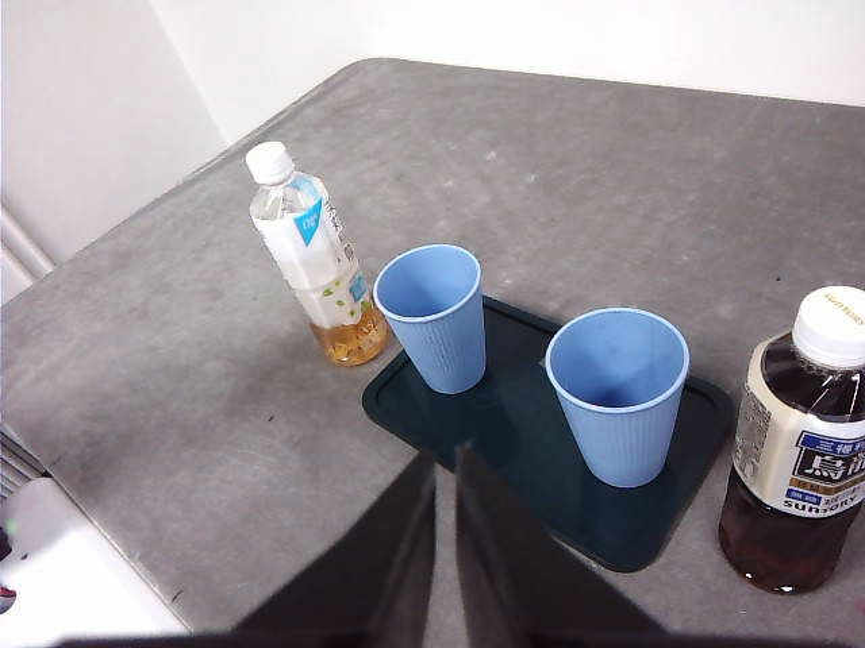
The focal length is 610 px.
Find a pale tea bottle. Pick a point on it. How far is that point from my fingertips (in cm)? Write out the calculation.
Where the fingertips would meet: at (448, 468), depth ≈ 12.3 cm
Pale tea bottle: at (318, 263), depth ≈ 48.6 cm
Forward = object depth - fingertip depth = 48.6 - 12.3 = 36.3 cm
Right of the fingertips ≈ -10.1 cm
Down from the fingertips ≈ -7.6 cm
Distance = √(forward² + right² + down²) = √(36.3² + (-10.1)² + (-7.6)²) = 38.4 cm
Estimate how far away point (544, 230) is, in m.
0.636
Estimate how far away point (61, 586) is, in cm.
47.4
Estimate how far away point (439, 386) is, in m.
0.506
